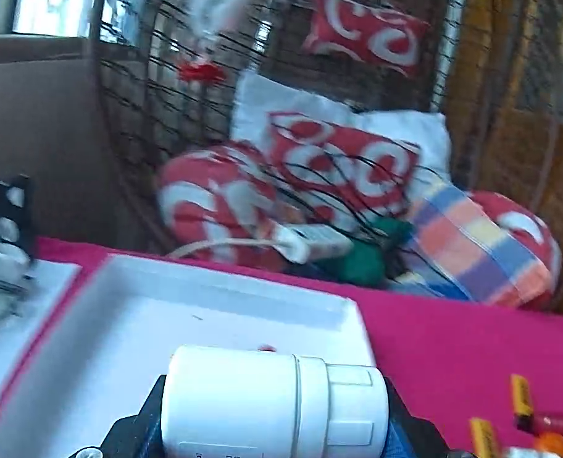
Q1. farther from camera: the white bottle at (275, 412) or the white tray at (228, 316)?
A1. white tray

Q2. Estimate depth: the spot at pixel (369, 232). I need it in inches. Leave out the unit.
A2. 27.6

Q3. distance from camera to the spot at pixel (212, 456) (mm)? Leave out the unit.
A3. 81

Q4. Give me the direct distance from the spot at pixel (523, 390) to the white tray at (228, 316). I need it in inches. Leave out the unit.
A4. 13.3

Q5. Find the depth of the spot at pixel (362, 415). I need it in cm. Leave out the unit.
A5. 8.8

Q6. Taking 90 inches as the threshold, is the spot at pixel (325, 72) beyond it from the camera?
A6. No.

